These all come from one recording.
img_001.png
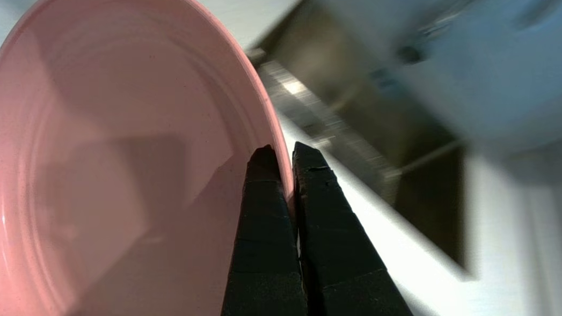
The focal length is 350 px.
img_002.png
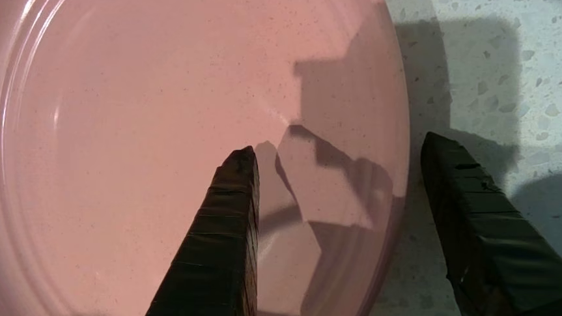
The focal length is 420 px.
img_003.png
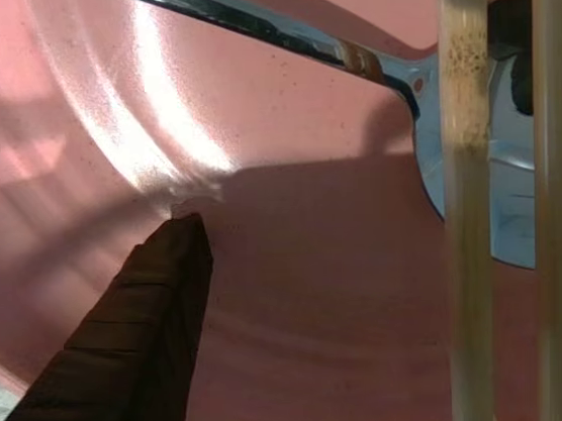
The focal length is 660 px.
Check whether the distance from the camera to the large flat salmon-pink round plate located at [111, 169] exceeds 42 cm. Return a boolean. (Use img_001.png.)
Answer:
false
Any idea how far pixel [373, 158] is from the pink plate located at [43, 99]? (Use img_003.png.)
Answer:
I'd say 6.0 cm.
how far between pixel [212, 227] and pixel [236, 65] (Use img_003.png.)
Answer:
I get 3.1 cm.
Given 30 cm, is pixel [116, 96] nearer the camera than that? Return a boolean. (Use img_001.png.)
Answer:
true
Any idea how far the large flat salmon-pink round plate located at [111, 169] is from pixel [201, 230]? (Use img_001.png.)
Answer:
Approximately 6.6 cm.
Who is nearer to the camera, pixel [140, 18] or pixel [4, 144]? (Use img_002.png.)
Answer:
Pixel [140, 18] is nearer.
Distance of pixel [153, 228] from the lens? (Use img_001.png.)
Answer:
18.2 cm or so.
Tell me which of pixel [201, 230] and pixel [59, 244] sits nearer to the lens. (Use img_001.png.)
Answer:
The nearer one is pixel [201, 230].
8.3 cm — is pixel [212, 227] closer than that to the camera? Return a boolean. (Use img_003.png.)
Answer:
false
